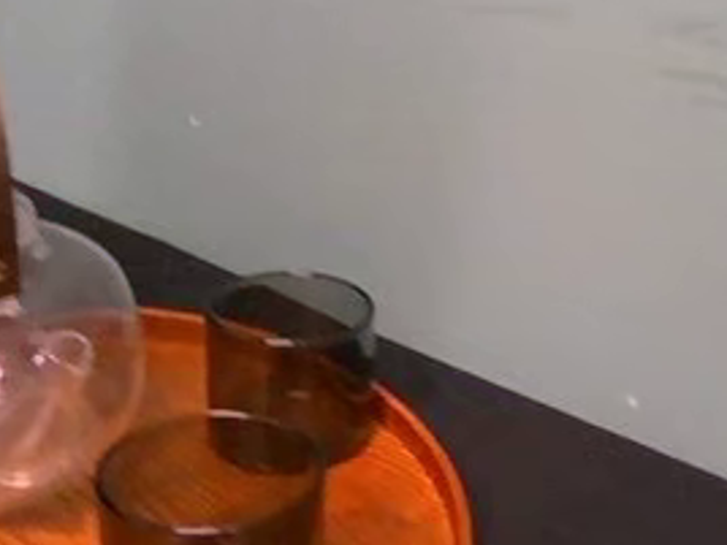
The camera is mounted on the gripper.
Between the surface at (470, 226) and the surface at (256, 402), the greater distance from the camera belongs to the surface at (470, 226).
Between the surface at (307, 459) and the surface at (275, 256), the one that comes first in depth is the surface at (307, 459).
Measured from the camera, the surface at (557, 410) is 47.7 cm away.
